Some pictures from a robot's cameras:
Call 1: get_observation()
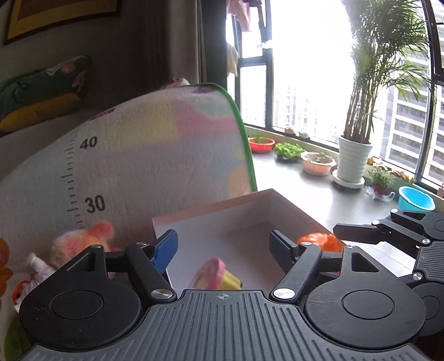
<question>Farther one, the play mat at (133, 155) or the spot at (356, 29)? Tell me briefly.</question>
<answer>The spot at (356, 29).</answer>
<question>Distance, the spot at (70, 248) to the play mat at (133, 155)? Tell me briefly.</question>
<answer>Approximately 16.0 cm.</answer>
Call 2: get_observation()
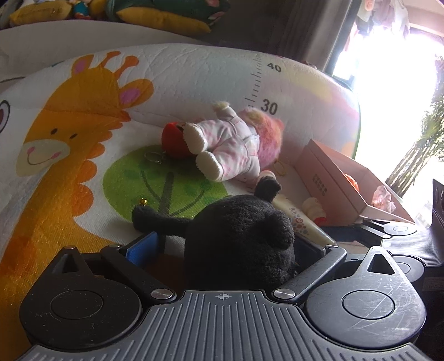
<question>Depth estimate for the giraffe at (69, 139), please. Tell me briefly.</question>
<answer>Around 24.7 cm.</answer>
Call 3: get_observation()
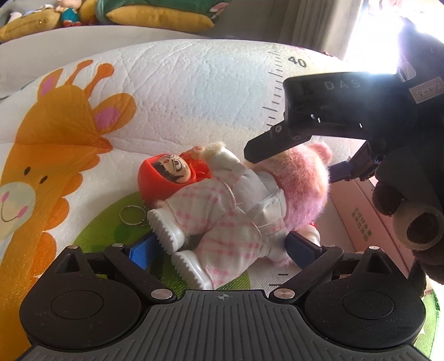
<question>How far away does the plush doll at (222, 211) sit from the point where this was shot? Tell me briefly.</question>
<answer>Looks like 13.5 cm.</answer>
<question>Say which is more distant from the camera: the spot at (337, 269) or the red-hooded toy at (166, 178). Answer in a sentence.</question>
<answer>The red-hooded toy at (166, 178) is deeper.</answer>
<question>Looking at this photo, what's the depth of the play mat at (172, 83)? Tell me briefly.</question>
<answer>Approximately 22.5 cm.</answer>
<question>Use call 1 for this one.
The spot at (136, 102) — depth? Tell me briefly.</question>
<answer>About 35.5 cm.</answer>
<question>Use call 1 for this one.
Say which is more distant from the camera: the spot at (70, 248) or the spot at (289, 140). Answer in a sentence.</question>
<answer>The spot at (289, 140) is more distant.</answer>
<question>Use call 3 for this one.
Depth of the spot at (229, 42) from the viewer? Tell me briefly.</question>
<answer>26.4 cm, roughly.</answer>
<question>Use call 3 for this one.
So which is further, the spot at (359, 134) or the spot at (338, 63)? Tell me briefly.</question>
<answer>Looks like the spot at (338, 63).</answer>
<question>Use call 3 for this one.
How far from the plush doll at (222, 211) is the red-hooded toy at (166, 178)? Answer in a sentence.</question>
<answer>The distance is about 5.6 cm.</answer>
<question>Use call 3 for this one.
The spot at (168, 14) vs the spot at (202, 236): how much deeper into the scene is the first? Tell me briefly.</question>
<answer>Close to 44.2 cm.</answer>
